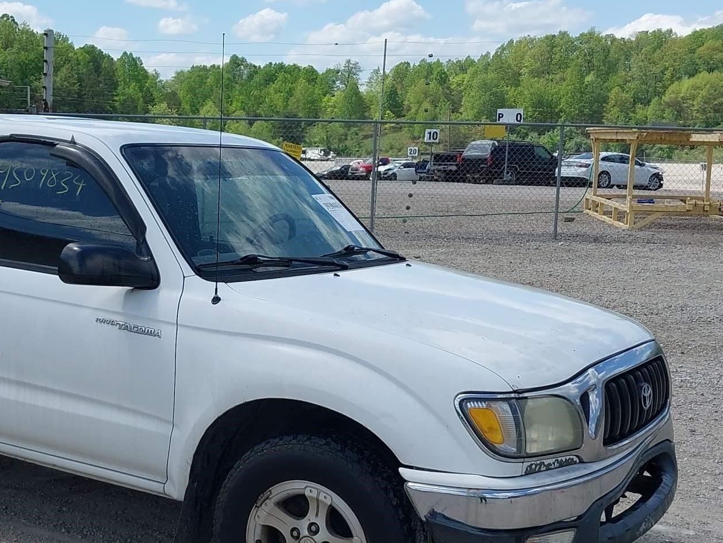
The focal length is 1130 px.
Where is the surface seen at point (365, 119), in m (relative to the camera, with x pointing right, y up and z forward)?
(0.04, 2.80, 21.23)

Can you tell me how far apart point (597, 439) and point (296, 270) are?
1372 millimetres

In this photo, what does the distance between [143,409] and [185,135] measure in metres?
1.47

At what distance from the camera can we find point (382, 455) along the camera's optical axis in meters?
3.97

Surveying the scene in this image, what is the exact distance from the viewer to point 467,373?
149 inches

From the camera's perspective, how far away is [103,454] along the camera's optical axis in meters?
4.42

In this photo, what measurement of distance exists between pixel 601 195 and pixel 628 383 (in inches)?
1029

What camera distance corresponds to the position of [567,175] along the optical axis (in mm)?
46962

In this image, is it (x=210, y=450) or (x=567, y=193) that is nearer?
(x=210, y=450)

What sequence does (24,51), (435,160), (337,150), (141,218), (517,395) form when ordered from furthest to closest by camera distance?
(435,160), (24,51), (337,150), (141,218), (517,395)

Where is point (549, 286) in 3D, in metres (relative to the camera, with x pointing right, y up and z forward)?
(2.37, -0.21, 14.79)

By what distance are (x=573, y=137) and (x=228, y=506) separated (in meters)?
61.6

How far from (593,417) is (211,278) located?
1488mm

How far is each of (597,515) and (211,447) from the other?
1.40m

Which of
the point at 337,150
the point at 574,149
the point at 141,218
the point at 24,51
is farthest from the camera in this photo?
the point at 574,149

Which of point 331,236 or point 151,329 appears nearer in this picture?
point 151,329

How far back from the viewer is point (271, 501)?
404cm

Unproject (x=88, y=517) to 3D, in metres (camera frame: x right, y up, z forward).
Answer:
(-1.33, -1.20, 5.36)

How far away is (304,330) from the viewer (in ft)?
13.2

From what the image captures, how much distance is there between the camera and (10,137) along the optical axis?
16.0 ft

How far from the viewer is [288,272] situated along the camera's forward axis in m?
4.58

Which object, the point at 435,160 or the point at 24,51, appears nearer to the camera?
the point at 24,51

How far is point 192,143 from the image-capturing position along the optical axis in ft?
16.8
